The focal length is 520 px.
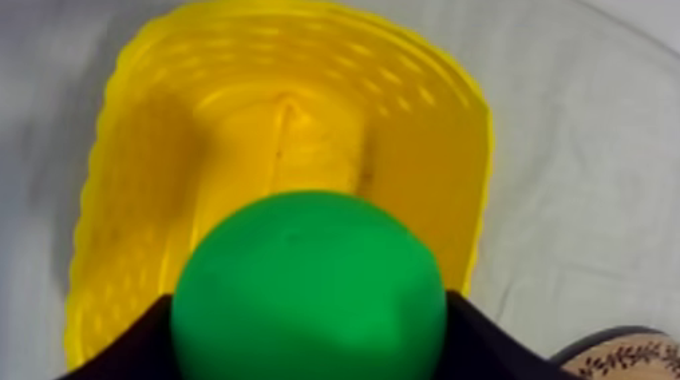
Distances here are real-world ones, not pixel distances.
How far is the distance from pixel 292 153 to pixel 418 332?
23.5cm

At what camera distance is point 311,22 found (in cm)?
23.8

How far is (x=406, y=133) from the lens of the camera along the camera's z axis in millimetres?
309

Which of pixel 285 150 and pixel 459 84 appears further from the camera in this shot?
pixel 285 150

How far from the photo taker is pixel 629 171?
406 millimetres

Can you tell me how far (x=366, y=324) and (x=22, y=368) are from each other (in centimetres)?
31.7

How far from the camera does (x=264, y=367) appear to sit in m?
0.10

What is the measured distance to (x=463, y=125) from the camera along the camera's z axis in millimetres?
260

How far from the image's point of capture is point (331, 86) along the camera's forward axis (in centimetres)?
32.4

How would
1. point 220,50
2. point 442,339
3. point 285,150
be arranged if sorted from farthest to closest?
point 285,150 → point 220,50 → point 442,339

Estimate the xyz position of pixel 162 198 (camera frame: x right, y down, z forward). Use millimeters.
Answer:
(-105, 5, 294)

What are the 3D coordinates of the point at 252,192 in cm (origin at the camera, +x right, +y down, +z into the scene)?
(-5.6, 0.1, 33.0)

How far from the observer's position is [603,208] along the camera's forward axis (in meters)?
0.40

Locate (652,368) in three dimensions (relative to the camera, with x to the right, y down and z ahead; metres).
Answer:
(0.295, 0.160, 0.397)

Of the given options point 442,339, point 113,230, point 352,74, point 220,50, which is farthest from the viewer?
point 352,74

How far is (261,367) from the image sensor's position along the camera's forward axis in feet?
0.34

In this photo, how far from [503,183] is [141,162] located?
0.26 meters

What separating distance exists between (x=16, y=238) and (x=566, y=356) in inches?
16.83

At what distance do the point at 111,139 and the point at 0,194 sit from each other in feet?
0.52

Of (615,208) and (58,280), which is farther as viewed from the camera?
(615,208)

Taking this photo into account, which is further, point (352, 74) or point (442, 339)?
point (352, 74)

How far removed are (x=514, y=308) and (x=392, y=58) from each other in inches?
9.13

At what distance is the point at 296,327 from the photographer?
0.10 metres
